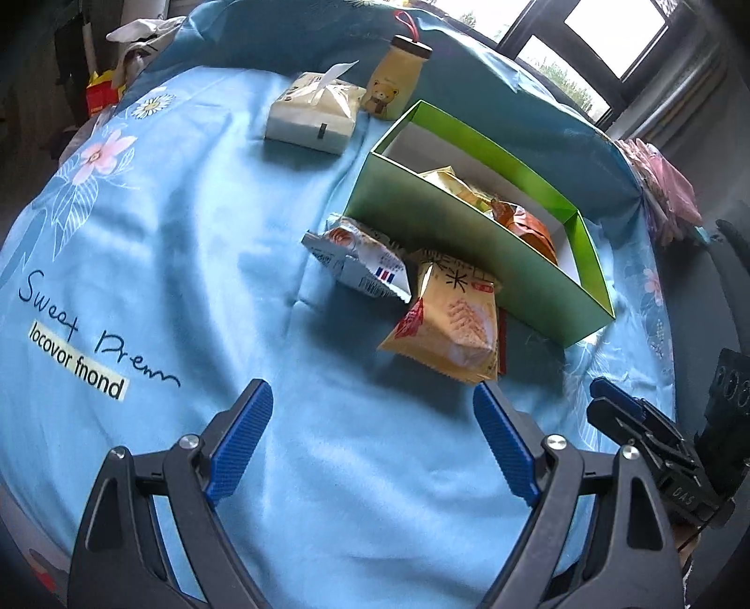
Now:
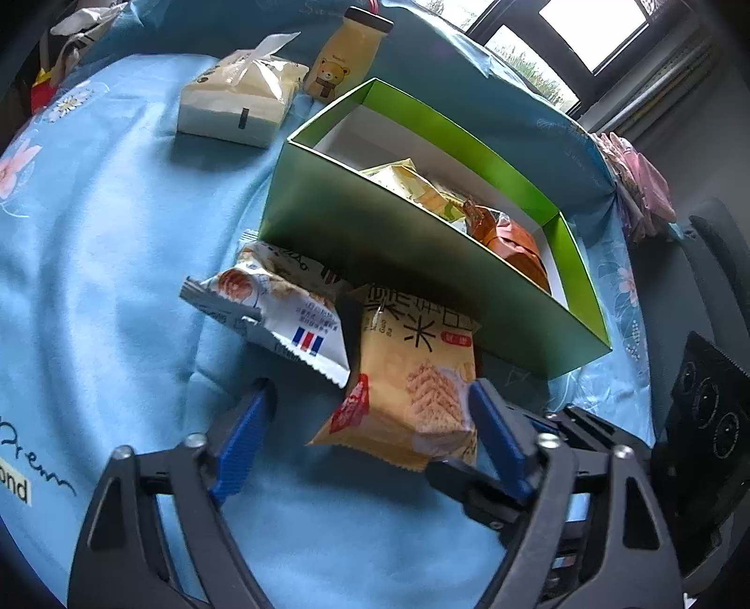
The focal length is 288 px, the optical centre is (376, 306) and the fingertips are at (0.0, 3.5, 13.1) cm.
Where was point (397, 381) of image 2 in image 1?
[441, 307]
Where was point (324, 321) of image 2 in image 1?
[395, 264]
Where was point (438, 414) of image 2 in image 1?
[469, 333]
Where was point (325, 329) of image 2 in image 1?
[396, 270]
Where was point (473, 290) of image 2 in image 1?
[495, 258]
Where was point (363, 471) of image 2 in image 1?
[415, 381]
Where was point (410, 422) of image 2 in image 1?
[450, 334]
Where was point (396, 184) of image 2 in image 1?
[442, 184]
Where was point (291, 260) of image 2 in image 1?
[370, 231]
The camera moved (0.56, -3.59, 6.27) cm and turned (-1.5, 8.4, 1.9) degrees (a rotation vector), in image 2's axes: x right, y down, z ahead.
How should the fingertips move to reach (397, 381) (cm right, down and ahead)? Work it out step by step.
In image 1: (441, 307)
Lens distortion: small
Without the rotation = (441, 307) rotated by (1.5, -8.4, -1.9) degrees = (398, 298)
Parallax in y = 298 - 381 = -83 px
Pixels from centre = 298 - 306 = -8 px
Depth = (focal length × move down - pixels from centre × move ahead) / parallax = (288 × (-3.59) - (-8) × 6.27) / (-83) = (-1033.92 - (-50.16)) / (-83) = -983.76 / (-83) = 11.9 cm
Right of the camera = (x - centre x) × depth / focal length = (397 - 376) × 11.9 / 288 = 0.9 cm
Down from the camera = (y - centre y) × depth / focal length = (381 - 306) × 11.9 / 288 = 3.1 cm
From the fingertips = (right, down, depth) - fingertips = (0.9, 3.1, 11.9) - (0.0, 3.5, 13.1) = (0.9, -0.4, -1.2) cm
If I closed now, would that point be between the fingertips? yes
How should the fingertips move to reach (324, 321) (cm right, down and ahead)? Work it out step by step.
In image 1: (395, 264)
Lens distortion: small
Without the rotation = (395, 264) rotated by (1.5, -8.4, -1.9) degrees = (351, 256)
Parallax in y = 256 - 321 = -65 px
Pixels from centre = 256 - 306 = -50 px
Depth = (focal length × move down - pixels from centre × move ahead) / parallax = (288 × (-3.59) - (-50) × 6.27) / (-65) = (-1033.92 - (-313.5)) / (-65) = -720.42 / (-65) = 11.1 cm
Right of the camera = (x - centre x) × depth / focal length = (324 - 376) × 11.1 / 288 = -2.0 cm
Down from the camera = (y - centre y) × depth / focal length = (321 - 306) × 11.1 / 288 = 0.6 cm
From the fingertips = (right, down, depth) - fingertips = (-2.0, 0.6, 11.1) - (0.0, 3.5, 13.1) = (-2.0, -2.9, -2.0) cm
If I closed now, would that point be between the fingertips? no
